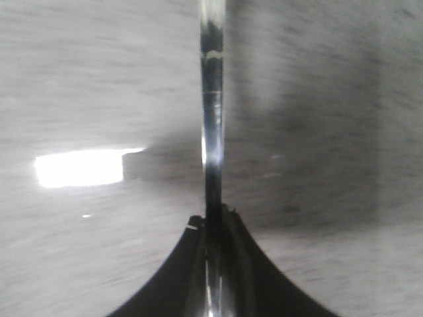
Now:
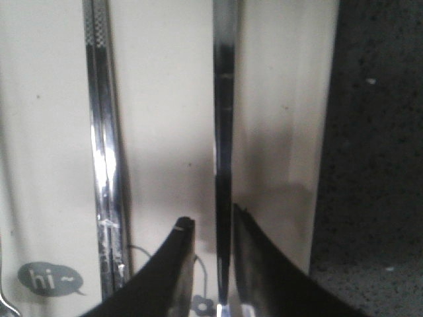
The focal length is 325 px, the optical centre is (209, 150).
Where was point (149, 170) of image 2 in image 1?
out of view
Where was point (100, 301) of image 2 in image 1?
on the gripper
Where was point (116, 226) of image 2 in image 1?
out of view
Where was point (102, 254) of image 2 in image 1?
out of view
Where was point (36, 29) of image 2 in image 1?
out of view
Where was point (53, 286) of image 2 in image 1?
out of view
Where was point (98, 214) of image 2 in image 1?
out of view
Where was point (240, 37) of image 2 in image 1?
out of view
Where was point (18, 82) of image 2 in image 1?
out of view
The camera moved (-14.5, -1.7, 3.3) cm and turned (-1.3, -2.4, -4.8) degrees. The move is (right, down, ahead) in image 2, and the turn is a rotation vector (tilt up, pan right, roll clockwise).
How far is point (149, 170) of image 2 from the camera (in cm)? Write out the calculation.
Same point in image 1: out of view, so can't triangulate
Depth by eye ≈ 13.5 cm
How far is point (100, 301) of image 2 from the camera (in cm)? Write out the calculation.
Same point in image 1: it moves with the camera, so can't triangulate
Depth by eye ≈ 6.7 cm
